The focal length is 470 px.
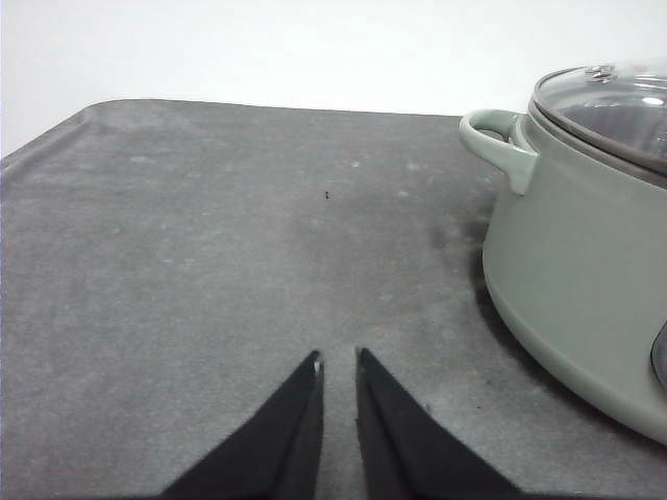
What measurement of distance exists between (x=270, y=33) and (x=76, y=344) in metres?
0.522

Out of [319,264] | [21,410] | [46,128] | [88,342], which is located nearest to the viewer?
[21,410]

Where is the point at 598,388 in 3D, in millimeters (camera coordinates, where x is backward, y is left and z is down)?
(-234, -124, 68)

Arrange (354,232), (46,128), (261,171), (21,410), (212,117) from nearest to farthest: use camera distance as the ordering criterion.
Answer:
(21,410) → (354,232) → (261,171) → (212,117) → (46,128)

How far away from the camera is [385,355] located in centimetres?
29.1

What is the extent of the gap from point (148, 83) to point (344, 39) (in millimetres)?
291

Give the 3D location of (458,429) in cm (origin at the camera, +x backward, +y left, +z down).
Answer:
(-24.8, -5.8, 9.4)

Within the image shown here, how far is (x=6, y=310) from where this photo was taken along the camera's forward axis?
1.011 feet

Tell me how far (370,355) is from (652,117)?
32.9 centimetres

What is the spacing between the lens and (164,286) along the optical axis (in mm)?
337

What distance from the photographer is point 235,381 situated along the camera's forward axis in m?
0.268

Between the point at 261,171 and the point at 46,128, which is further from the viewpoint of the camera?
the point at 46,128

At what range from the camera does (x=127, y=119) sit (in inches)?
25.38

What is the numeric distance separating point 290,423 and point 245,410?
0.176m

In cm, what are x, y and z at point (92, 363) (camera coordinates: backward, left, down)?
(-27.5, 14.7, 6.6)

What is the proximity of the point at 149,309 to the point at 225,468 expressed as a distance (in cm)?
26.2

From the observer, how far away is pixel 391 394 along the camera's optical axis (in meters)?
0.101

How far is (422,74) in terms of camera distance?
699 millimetres

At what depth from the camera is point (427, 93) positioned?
2.342ft

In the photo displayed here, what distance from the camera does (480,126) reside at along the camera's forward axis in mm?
305

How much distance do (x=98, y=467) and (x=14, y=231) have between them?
256 millimetres

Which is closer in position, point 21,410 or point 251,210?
point 21,410

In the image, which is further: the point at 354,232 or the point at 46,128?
the point at 46,128
